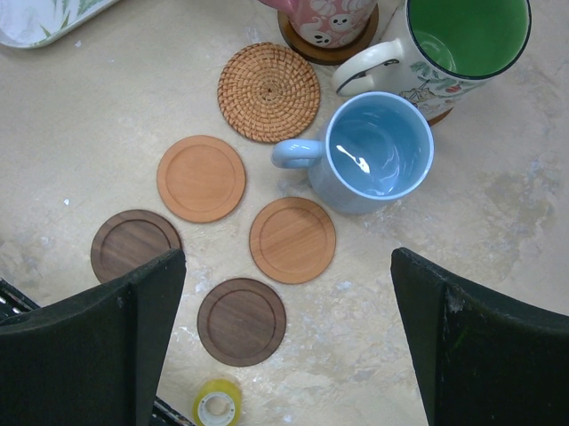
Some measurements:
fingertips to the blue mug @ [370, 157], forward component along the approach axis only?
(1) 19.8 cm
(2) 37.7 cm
(1) 19.8 cm
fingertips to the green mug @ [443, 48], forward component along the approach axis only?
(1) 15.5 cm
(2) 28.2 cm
(2) 28.2 cm
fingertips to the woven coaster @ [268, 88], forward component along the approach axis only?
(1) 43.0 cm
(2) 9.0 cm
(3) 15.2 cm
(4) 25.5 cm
(4) 25.5 cm
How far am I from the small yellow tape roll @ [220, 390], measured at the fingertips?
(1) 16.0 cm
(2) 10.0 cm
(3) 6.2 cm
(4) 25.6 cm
(4) 25.6 cm
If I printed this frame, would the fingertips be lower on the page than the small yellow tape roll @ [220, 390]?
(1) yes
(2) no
(2) no
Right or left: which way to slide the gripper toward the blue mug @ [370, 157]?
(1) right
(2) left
(1) right
